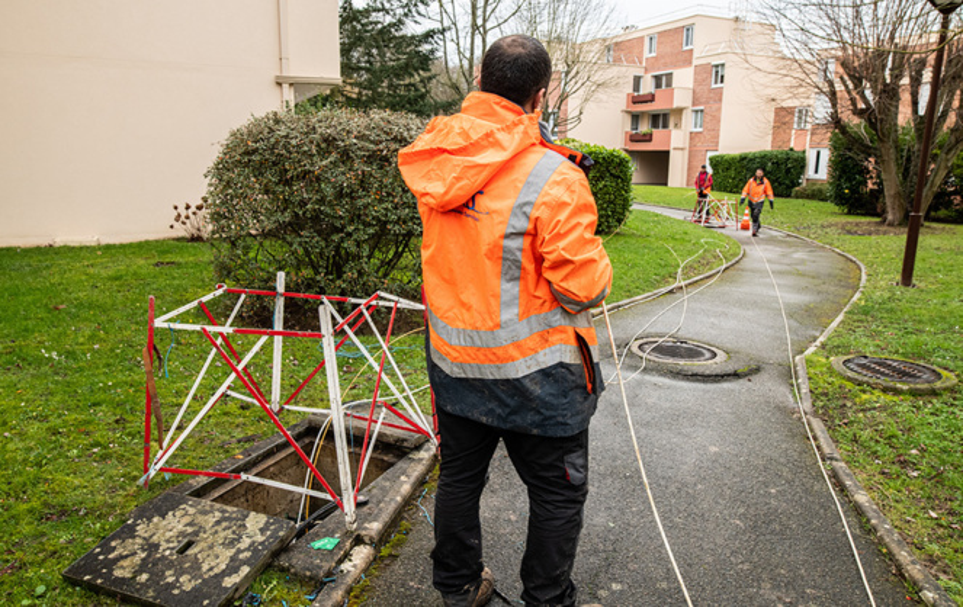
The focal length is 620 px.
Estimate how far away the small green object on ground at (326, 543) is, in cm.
303.9
